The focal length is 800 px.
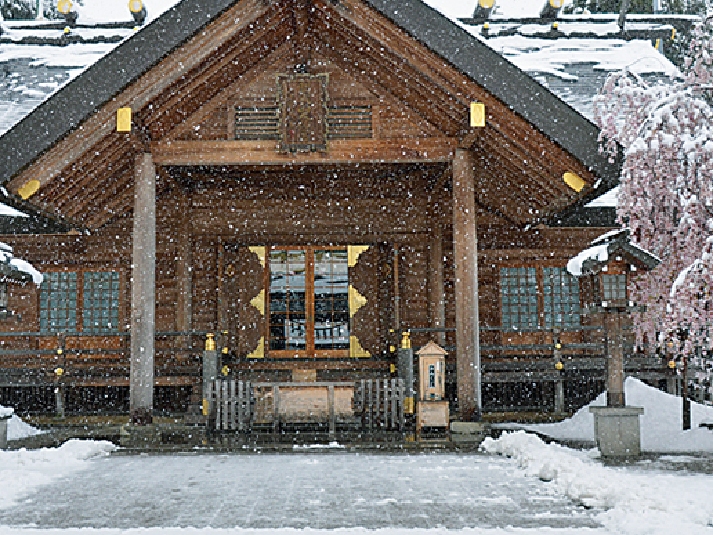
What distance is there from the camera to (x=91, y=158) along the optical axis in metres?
11.0

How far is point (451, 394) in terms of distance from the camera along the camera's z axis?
14.9m

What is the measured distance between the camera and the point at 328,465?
8.78 m

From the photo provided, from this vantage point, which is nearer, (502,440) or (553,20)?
(502,440)

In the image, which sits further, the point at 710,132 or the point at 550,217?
the point at 550,217

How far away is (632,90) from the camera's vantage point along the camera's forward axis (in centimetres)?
971

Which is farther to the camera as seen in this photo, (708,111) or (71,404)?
(71,404)

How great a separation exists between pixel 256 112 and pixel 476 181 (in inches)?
162

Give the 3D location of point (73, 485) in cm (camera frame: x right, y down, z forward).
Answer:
(-271, 209, 755)

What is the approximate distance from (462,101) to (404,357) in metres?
3.89

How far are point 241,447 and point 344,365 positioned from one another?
5000 mm

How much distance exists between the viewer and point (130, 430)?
10329mm

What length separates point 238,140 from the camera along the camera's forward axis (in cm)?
1149

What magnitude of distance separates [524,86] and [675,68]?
24.6ft

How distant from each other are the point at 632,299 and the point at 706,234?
47.2 inches

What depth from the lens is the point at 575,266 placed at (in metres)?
9.78

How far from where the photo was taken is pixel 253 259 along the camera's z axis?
50.1ft

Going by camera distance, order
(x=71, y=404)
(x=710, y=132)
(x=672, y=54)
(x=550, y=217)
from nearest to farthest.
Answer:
(x=710, y=132)
(x=550, y=217)
(x=71, y=404)
(x=672, y=54)

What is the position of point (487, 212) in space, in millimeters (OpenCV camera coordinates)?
(2485, -1064, 15407)

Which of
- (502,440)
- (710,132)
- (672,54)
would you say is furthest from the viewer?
(672,54)

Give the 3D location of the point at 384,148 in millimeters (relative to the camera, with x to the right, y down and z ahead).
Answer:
(406, -1728, 11558)

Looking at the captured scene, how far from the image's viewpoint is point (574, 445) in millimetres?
10347

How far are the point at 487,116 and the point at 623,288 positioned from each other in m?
2.88
